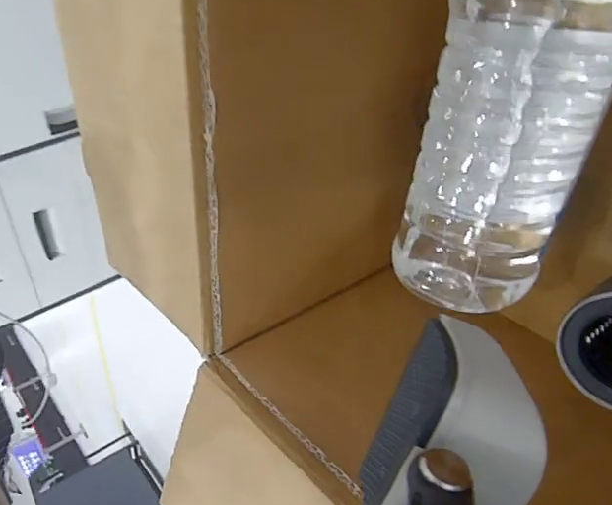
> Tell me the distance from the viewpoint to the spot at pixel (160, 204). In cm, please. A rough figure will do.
Roughly 23cm
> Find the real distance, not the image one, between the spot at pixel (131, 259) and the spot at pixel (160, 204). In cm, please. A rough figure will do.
Roughly 7cm
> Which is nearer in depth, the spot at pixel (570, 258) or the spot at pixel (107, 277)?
The spot at pixel (570, 258)
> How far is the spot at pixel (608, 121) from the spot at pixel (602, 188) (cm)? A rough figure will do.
Roughly 3cm
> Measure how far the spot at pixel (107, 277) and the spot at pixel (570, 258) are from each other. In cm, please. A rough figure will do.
Roughly 93cm
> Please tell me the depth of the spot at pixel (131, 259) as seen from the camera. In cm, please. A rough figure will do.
Roughly 29cm
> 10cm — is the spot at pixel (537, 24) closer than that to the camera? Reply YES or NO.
NO
